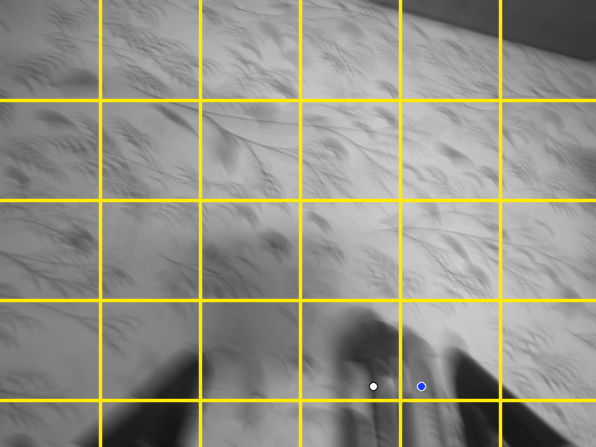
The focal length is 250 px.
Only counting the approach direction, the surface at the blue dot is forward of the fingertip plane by five centimetres.
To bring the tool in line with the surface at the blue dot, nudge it right.
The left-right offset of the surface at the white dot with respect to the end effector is three centimetres to the right.
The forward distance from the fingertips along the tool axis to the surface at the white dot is three centimetres.
